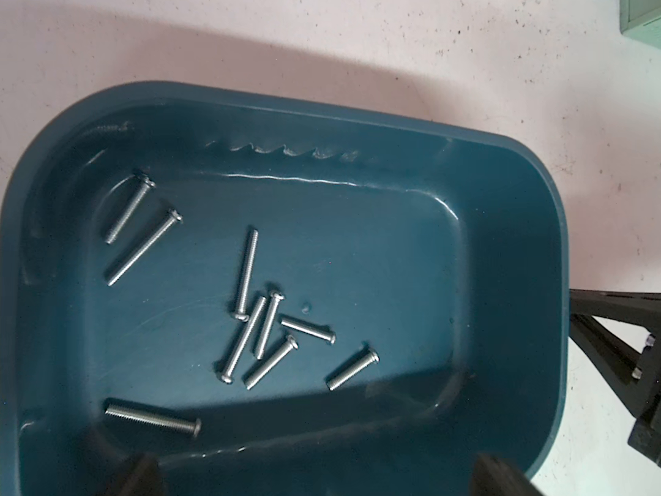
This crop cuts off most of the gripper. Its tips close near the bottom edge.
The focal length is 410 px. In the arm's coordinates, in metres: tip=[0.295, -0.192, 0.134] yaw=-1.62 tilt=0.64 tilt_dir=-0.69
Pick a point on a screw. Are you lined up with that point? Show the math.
Screw: at (174, 217)
Spot straight below the gripper: (213, 362)
Error right in the picture ≈ -0.019 m
Error up in the picture ≈ 0.067 m
Picture right, in the arm's axes = (cos(yaw), sin(yaw)) = (cos(-1.62), sin(-1.62)) = (-0.049, -0.999)
Picture up, in the arm's axes = (-sin(yaw), cos(yaw)) = (0.999, -0.049)
Move = error right * picture right + error up * picture up = -0.019 * (-0.049, -0.999) + 0.067 * (0.999, -0.049) = (0.068, 0.016) m
Goal = tip + move = (0.295, -0.192) + (0.068, 0.016) = (0.363, -0.176) m
Length of the move = sqrt(0.068^2 + 0.016^2) = 0.070 m
Lined up (within 0.02 m)? 0.070 >= 0.02, so no
